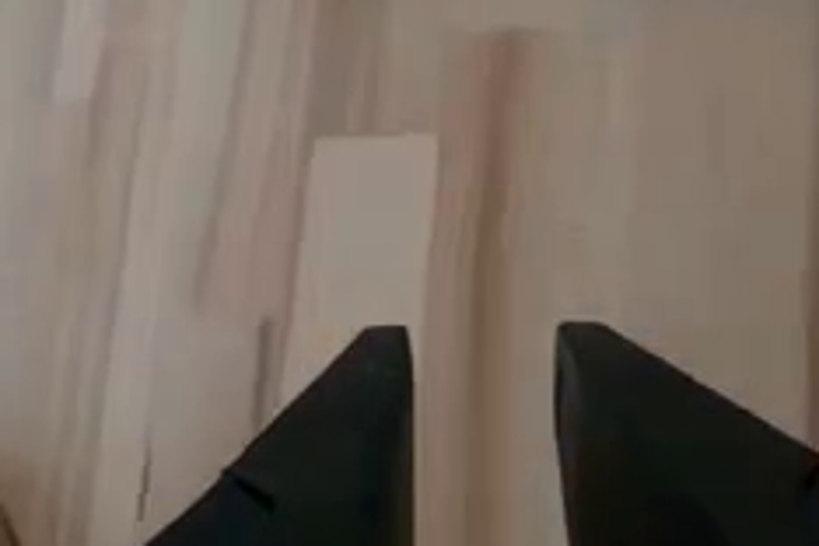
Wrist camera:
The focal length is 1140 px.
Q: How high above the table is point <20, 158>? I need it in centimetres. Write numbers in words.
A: zero centimetres
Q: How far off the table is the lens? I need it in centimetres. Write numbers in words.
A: twenty-four centimetres
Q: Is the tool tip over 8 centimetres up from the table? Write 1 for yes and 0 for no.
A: 1
